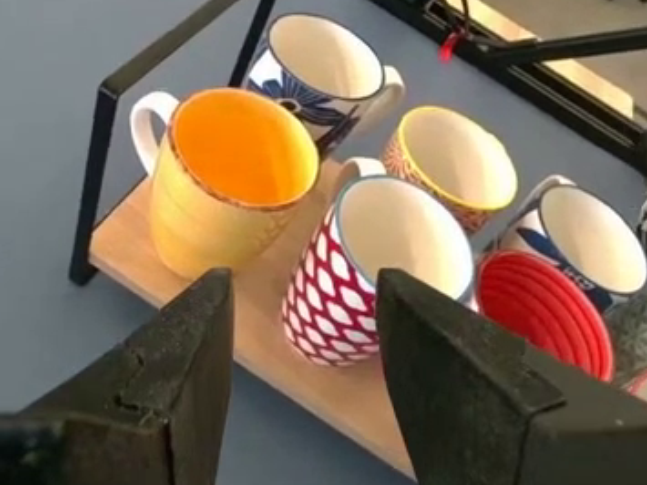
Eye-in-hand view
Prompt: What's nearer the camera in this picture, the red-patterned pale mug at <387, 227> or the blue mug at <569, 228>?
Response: Of the two, the red-patterned pale mug at <387, 227> and the blue mug at <569, 228>, the one nearest the camera is the red-patterned pale mug.

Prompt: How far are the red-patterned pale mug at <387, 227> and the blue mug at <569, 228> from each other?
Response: The actual distance between the red-patterned pale mug at <387, 227> and the blue mug at <569, 228> is close to 14.1 cm.

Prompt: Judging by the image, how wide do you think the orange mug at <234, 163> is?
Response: The real width of the orange mug at <234, 163> is roughly 9.4 cm.

